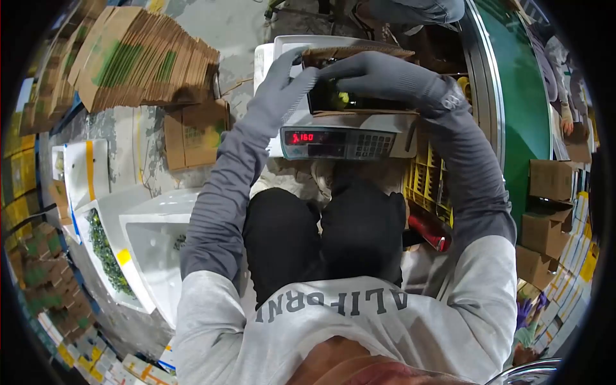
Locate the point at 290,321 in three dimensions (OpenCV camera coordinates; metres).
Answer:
(-0.016, 0.147, 0.201)

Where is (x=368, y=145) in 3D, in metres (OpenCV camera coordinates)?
(0.165, -0.134, 0.477)

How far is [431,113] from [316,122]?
27.1 centimetres

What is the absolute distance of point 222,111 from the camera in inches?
22.80

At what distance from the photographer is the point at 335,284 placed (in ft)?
0.840

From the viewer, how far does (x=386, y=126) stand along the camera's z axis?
0.422 m

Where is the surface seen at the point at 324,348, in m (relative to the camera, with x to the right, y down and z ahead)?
(0.023, 0.172, 0.177)

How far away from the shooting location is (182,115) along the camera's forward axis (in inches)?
22.54

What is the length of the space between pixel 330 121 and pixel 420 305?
15.36 inches

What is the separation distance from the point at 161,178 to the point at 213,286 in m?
0.704

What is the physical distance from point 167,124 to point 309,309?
763mm

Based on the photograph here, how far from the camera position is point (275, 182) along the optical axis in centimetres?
67.0

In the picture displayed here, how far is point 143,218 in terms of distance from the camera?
380 mm

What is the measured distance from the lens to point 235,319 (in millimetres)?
203

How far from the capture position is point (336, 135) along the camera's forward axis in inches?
18.22

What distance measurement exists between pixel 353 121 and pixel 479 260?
1.202ft

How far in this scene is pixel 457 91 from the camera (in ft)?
0.499
